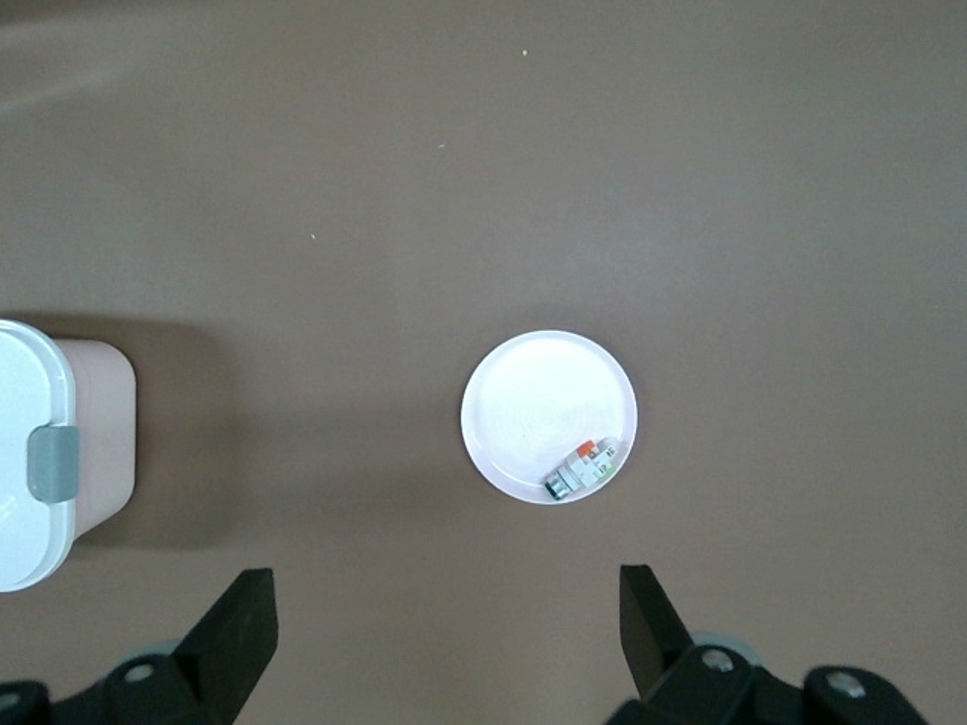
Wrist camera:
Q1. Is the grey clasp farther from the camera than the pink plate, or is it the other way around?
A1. the pink plate

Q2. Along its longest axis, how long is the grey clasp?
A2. I make the grey clasp about 6.6 cm.

